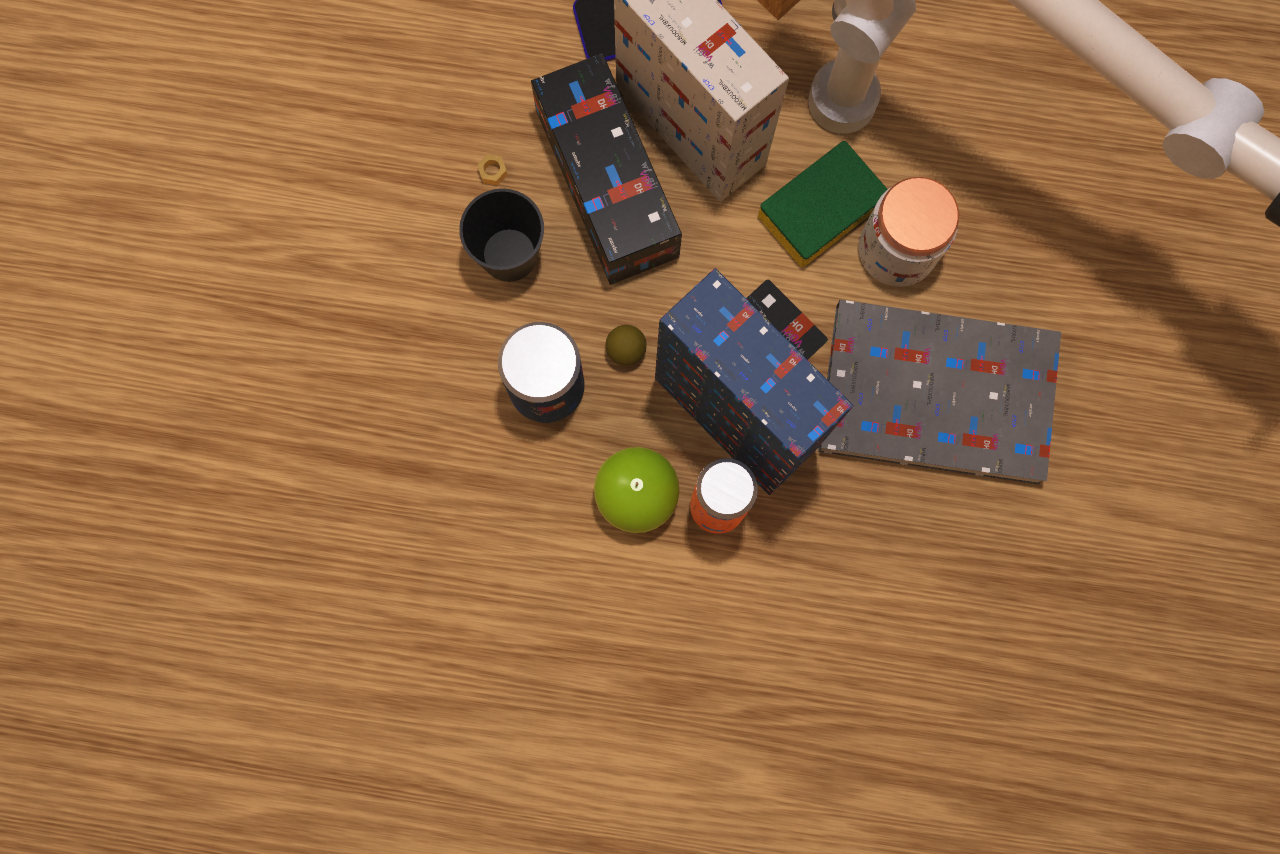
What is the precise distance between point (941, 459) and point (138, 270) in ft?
2.638

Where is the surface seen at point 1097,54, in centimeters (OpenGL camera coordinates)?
(34.6, 28.2, -101.4)

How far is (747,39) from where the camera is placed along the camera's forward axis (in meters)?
1.153

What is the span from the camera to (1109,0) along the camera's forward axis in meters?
1.380

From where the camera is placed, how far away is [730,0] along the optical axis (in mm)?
1377

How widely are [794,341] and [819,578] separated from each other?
0.761 ft

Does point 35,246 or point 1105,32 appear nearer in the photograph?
point 1105,32

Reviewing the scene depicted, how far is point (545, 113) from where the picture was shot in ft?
4.187

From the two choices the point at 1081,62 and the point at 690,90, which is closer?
the point at 690,90

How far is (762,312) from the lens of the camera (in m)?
1.318

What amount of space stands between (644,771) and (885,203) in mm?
568

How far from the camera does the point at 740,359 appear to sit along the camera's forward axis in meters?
1.077

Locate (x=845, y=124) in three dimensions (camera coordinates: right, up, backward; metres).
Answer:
(0.203, 0.299, -1.326)

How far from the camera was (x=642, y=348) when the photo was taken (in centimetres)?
128.1

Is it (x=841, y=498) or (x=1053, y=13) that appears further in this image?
(x=841, y=498)

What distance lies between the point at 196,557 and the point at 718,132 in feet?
2.068

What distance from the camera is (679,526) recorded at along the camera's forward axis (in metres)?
1.282
